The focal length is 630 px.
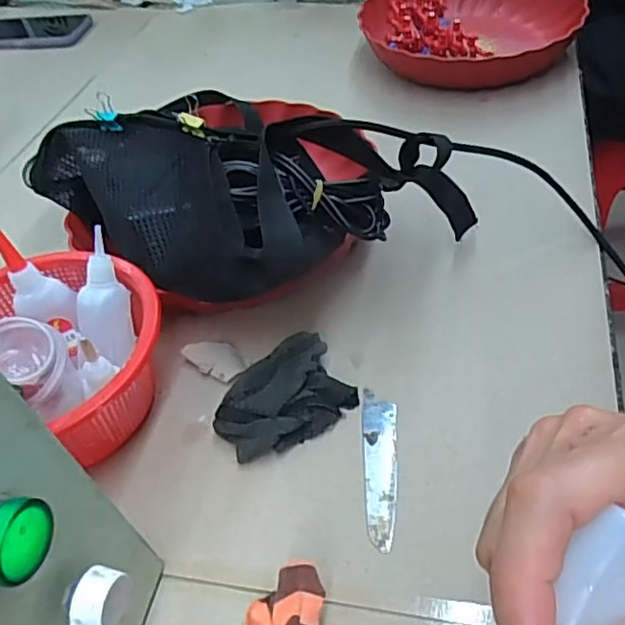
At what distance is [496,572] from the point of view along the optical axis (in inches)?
6.11

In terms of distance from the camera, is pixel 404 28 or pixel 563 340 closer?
pixel 563 340

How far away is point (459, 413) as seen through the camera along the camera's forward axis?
39.9 centimetres

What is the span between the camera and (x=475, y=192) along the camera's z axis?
0.488 meters

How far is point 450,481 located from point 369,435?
57 millimetres

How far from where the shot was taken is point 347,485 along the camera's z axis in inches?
14.80

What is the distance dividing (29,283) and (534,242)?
14.25 inches

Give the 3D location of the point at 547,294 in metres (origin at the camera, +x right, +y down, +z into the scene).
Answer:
(0.175, -0.014, 0.458)

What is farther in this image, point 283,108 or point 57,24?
point 57,24

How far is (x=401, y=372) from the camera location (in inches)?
16.86

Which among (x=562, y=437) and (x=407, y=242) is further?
(x=407, y=242)

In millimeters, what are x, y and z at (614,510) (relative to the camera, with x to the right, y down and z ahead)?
(77, 50, 158)

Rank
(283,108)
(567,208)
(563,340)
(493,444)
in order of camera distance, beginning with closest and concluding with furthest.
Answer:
(493,444) → (563,340) → (567,208) → (283,108)

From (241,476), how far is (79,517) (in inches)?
4.79

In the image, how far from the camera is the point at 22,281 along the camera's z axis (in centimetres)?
42.5

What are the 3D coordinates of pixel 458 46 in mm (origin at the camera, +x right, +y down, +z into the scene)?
(150, -273, 629)

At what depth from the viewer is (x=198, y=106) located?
0.579 metres

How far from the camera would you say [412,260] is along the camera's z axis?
50.0cm

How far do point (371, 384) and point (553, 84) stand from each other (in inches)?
16.49

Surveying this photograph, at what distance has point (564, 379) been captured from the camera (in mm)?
404

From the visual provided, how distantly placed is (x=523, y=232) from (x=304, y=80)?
44.7 centimetres

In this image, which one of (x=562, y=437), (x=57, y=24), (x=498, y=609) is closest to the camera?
(x=498, y=609)

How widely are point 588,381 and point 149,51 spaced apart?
0.658 metres
